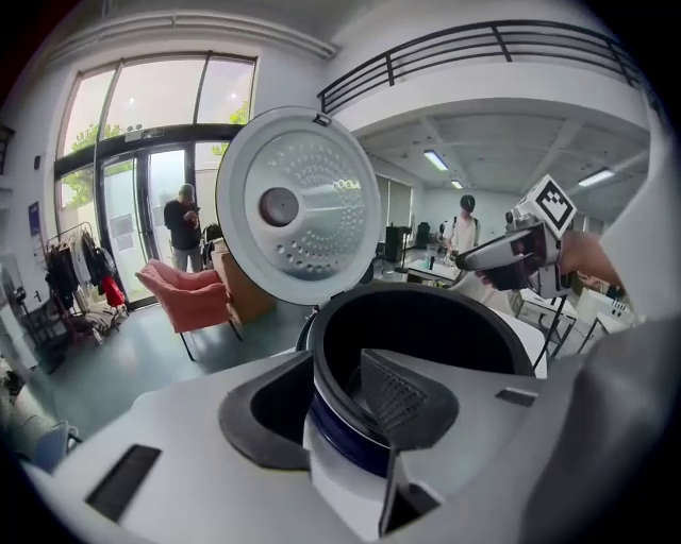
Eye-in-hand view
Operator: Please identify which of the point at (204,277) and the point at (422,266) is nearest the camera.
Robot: The point at (204,277) is closer.
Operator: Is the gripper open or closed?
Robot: The gripper is open, with a gap between its two dark fingers.
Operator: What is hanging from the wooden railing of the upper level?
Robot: The railing of the upper level is black and looks like metal, not wood, and nothing is plainly hanging from it.
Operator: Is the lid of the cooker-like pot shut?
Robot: No, the lid is raised, and the dark inside of the pot can be seen.
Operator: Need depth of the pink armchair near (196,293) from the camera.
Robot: I'd estimate 98 centimetres.
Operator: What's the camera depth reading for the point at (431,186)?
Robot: Around 469 centimetres.
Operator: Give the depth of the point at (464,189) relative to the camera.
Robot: Estimated at 416 centimetres.
